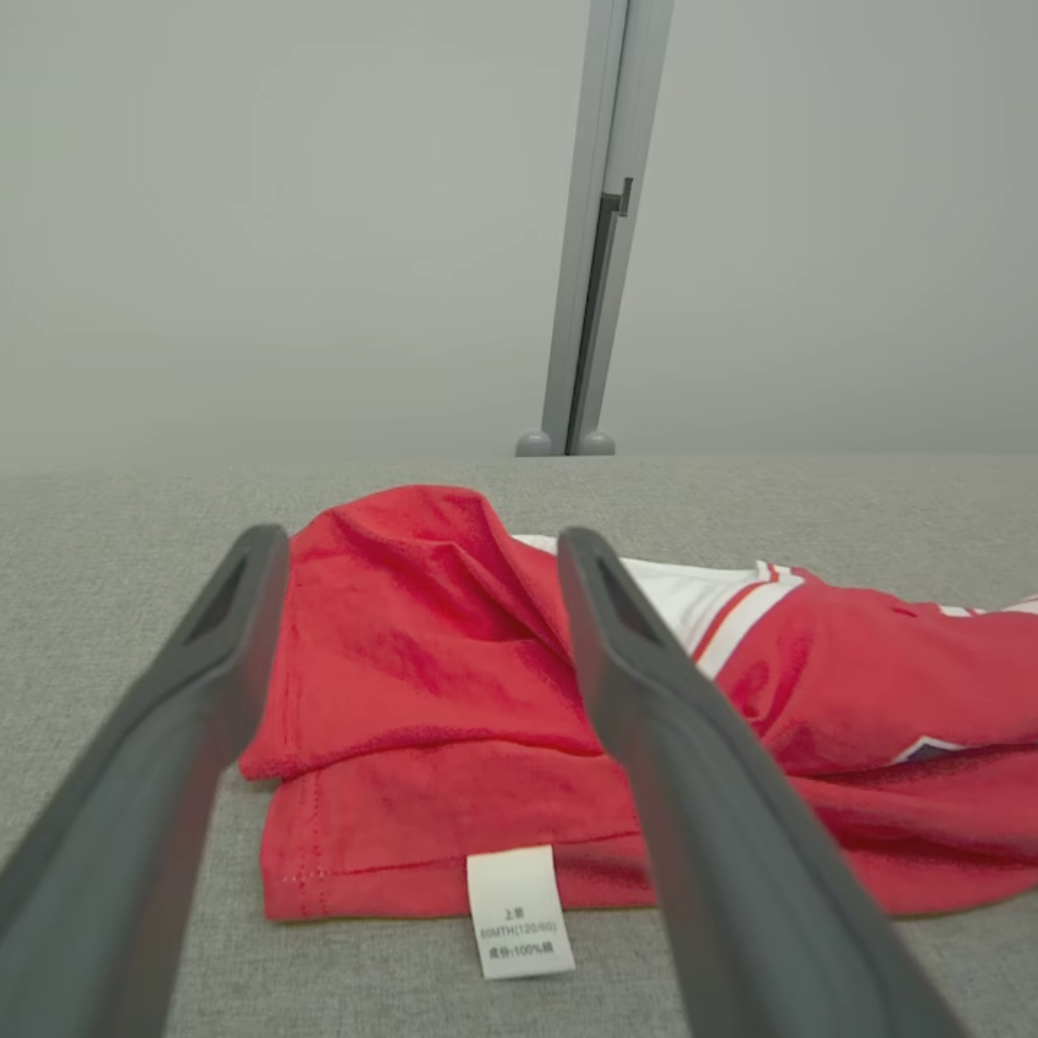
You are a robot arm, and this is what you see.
the label width: 2.6cm.
depth at the label: 19.5cm.
the garment depth from viewpoint: 25.5cm.
